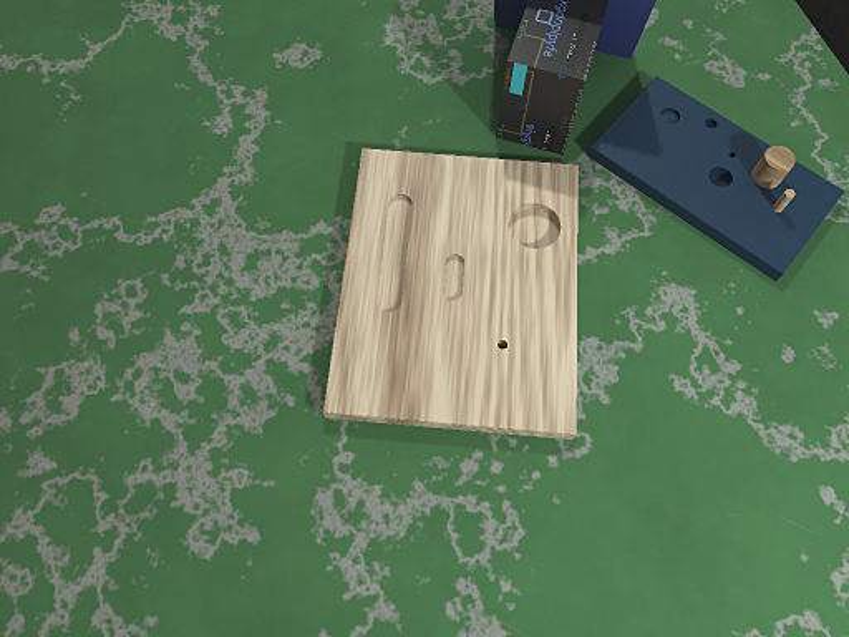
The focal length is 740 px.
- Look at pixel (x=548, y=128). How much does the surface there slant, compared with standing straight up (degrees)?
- 0 degrees
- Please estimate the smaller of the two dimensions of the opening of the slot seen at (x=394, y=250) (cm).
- 1.7 centimetres
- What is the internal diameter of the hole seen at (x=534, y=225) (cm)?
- 3.7 centimetres
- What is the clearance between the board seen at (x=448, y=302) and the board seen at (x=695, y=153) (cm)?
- 2.0 centimetres
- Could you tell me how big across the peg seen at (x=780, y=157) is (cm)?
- 2.1 centimetres
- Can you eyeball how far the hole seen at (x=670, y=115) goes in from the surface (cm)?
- 0.3 centimetres
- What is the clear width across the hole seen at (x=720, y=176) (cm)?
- 1.7 centimetres
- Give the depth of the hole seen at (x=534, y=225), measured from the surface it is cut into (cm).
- 0.8 centimetres
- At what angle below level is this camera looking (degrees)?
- 66 degrees
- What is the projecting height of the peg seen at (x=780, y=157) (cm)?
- 2.3 centimetres
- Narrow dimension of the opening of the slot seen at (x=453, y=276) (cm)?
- 1.3 centimetres
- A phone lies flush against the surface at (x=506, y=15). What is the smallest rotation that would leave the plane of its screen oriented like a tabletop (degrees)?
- 67 degrees
